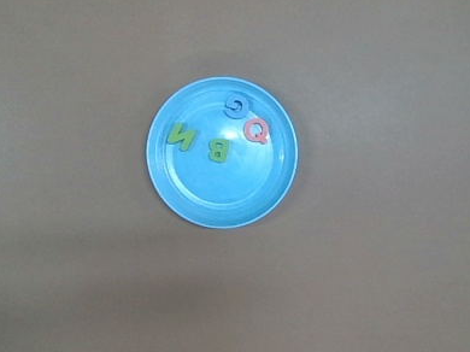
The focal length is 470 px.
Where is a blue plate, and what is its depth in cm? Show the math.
Position in the image: (223, 138)
Edges: (222, 77), (222, 228)
Size in the image = 228 - 77 = 151 px
Actual size: about 19.9 cm
Depth = focal length * actual size / size in the image = 470 * 19.9 / 151 = 61.9 cm
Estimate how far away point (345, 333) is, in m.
0.655
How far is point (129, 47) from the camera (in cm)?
62.5
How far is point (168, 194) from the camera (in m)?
0.622
